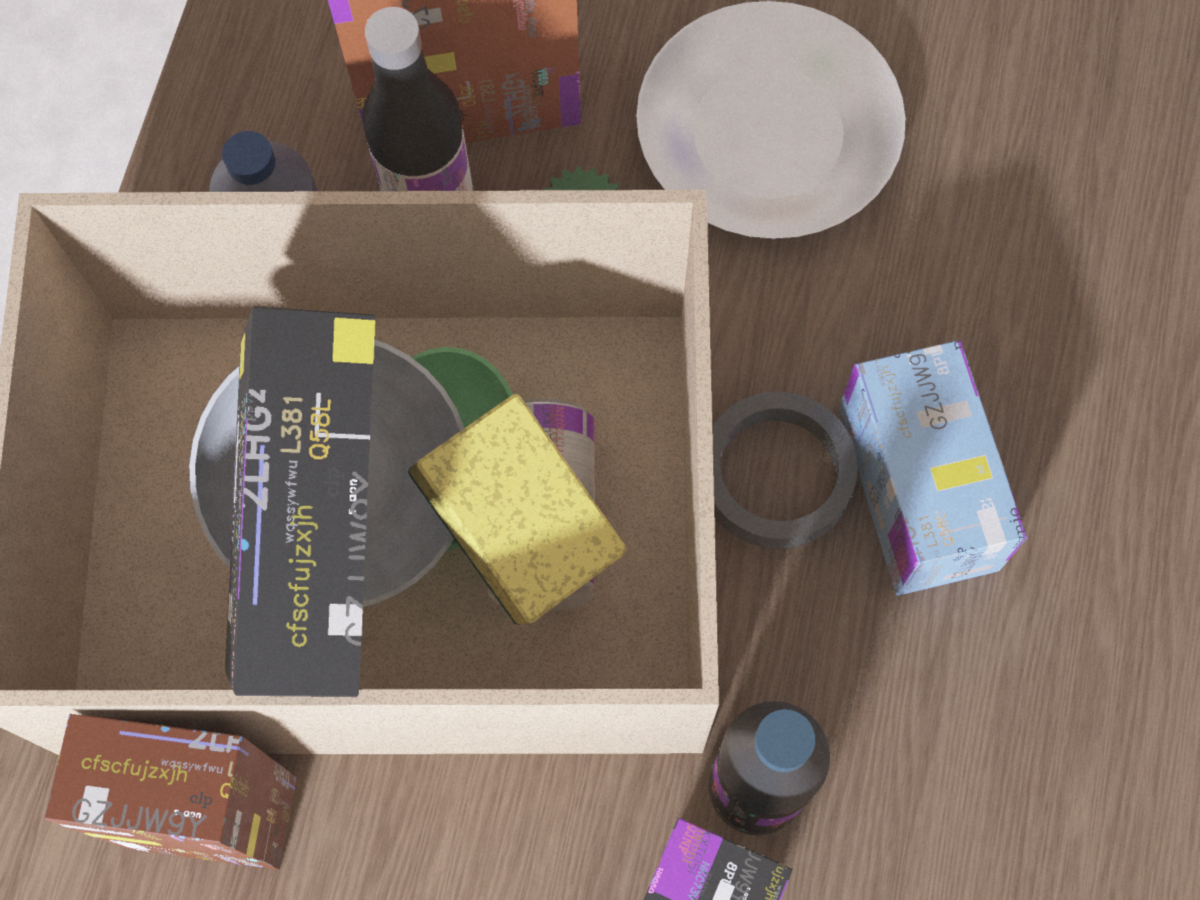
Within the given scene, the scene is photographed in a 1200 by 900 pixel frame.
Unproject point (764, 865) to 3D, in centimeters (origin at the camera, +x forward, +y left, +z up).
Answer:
(86.4, -8.5, -21.4)

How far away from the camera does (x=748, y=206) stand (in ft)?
3.777

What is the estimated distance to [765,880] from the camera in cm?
86.2

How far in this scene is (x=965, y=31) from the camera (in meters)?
1.204

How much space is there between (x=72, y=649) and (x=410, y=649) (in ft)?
0.687

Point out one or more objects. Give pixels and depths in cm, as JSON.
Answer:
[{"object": "box", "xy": [930, 468], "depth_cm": 101.5}]

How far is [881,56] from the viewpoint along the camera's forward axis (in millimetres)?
1171

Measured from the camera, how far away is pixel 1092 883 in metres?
1.014

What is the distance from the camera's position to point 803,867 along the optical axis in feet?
3.340

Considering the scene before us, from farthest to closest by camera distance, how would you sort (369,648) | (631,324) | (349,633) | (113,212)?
(631,324) → (369,648) → (113,212) → (349,633)

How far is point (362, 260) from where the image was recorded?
1047 millimetres

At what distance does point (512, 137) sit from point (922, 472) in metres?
0.383

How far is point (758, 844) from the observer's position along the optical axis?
3.355 ft

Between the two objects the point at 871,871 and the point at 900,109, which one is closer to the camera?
the point at 871,871

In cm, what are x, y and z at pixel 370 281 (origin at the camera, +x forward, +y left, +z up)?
(107.7, 14.7, 10.8)

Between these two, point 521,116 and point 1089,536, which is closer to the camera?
point 1089,536

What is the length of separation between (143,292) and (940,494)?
0.524m

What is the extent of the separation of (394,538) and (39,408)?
223 mm
